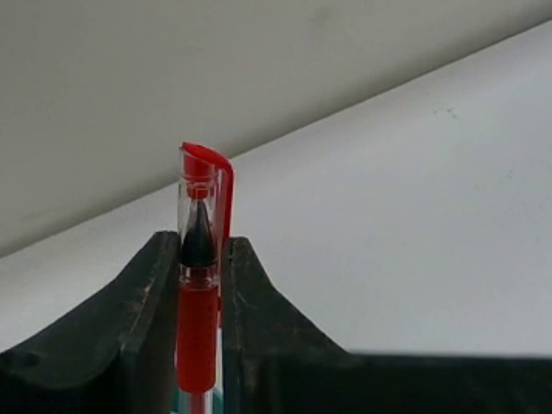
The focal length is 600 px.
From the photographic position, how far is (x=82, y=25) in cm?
30.2

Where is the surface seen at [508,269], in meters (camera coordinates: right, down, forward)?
(0.136, 0.036, 0.369)

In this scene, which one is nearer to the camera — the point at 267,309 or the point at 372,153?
the point at 267,309

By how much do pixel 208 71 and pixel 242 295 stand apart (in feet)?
0.942

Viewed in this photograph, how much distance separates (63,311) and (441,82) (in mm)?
319

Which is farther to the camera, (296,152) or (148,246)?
(296,152)

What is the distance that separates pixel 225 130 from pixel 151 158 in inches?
2.16

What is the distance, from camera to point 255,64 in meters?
0.385

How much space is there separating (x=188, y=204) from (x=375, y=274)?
249mm

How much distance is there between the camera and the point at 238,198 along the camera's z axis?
16.14 inches

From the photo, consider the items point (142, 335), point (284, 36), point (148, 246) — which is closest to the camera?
point (142, 335)

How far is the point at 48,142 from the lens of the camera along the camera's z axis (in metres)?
0.344

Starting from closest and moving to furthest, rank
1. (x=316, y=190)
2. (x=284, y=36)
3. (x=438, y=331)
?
(x=438, y=331) < (x=284, y=36) < (x=316, y=190)

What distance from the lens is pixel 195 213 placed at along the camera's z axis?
0.451ft

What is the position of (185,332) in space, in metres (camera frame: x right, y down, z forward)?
(-0.021, 0.029, 0.141)

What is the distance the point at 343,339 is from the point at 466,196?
5.12 inches

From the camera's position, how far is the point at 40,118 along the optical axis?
33.0 cm

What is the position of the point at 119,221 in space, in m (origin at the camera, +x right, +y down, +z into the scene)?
(-0.106, 0.010, 0.402)

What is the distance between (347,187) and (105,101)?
0.555 feet

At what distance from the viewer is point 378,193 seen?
1.337ft

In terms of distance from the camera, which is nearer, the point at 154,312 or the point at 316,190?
the point at 154,312

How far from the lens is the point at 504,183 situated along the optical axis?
408 mm

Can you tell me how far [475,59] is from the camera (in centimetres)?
48.2
